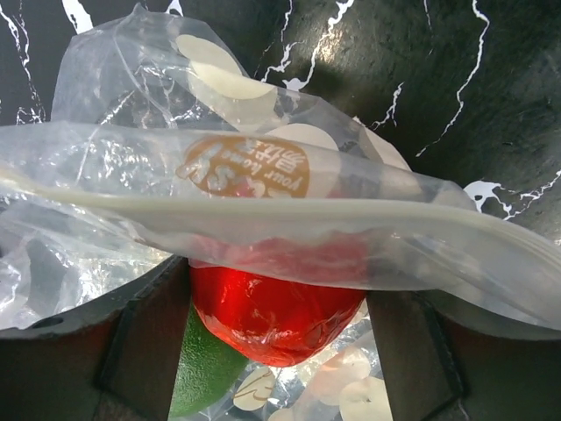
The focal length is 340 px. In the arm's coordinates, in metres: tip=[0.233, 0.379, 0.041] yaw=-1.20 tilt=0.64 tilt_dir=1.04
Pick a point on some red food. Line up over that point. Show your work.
Red food: pixel (279, 322)
Going straight down, the gripper lands at: (279, 258)
Gap right in the image: about 0.016 m
Gap up in the image: about -0.002 m
Image right, in the arm's axes = (cos(yaw), sin(yaw)) = (cos(-1.20), sin(-1.20)) = (0.362, -0.932)
Image up, in the arm's axes = (-sin(yaw), cos(yaw)) = (0.932, 0.362)
Move = gap right * image right + gap up * image up = 0.016 * (0.362, -0.932) + (-0.002) * (0.932, 0.362) = (0.004, -0.016) m
New position = tip + move = (0.233, 0.379) + (0.004, -0.016) = (0.237, 0.363) m
Distance to move = sqrt(0.004^2 + (-0.016)^2) = 0.016 m
Lined up before the move (within 0.02 m)? 0.016 < 0.02, so yes
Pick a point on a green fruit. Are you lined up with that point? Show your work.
Green fruit: pixel (211, 364)
Going straight down, the gripper lands at: (279, 258)
Gap right in the image: about -0.021 m
Gap up in the image: about -0.042 m
Image right, in the arm's axes = (cos(yaw), sin(yaw)) = (cos(-1.20), sin(-1.20)) = (0.362, -0.932)
Image up, in the arm's axes = (-sin(yaw), cos(yaw)) = (0.932, 0.362)
Move = gap right * image right + gap up * image up = -0.021 * (0.362, -0.932) + (-0.042) * (0.932, 0.362) = (-0.047, 0.004) m
New position = tip + move = (0.233, 0.379) + (-0.047, 0.004) = (0.186, 0.383) m
Distance to move = sqrt((-0.047)^2 + 0.004^2) = 0.047 m
Lined up (within 0.02 m)? 0.047 >= 0.02, so no
